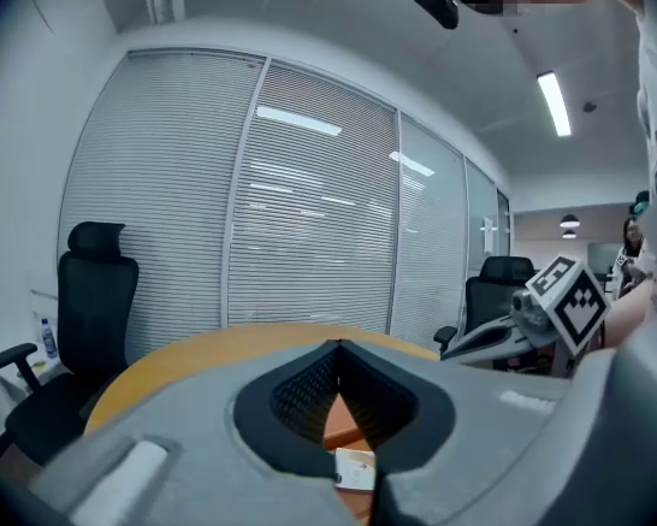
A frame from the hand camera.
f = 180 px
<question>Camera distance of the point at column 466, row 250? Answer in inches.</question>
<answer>about 68.6 inches</answer>
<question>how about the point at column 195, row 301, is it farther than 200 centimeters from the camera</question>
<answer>no</answer>
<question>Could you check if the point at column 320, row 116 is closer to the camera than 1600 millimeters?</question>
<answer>yes</answer>
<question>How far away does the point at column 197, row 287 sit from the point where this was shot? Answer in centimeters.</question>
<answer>about 83.5 centimeters</answer>
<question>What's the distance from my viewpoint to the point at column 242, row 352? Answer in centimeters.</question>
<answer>about 58.4 centimeters</answer>
